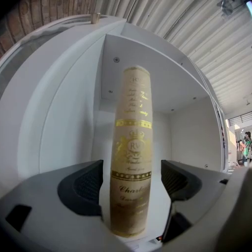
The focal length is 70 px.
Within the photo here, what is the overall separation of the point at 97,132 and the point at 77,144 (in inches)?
6.45

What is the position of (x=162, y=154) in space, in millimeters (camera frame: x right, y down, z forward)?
(187, 143, 337)

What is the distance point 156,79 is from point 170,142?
1.074 ft

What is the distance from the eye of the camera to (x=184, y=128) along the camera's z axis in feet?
0.96

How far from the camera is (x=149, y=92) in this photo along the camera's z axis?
0.245 ft

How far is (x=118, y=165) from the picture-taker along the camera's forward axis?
55 millimetres

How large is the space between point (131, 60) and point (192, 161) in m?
0.41

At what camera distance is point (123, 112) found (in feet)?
0.21

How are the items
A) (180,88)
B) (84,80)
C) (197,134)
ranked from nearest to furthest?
(84,80)
(180,88)
(197,134)

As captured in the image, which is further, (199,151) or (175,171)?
(199,151)

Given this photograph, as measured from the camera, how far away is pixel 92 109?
0.18 meters

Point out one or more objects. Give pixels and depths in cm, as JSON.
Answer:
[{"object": "book", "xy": [132, 122], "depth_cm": 5.9}]

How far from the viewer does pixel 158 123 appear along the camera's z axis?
363mm

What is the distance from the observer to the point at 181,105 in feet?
0.94

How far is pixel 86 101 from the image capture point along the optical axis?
0.12 metres

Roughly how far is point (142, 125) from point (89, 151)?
20.9 centimetres

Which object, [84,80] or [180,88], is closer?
[84,80]

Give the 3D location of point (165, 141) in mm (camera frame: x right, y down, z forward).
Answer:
(207, 83, 354)
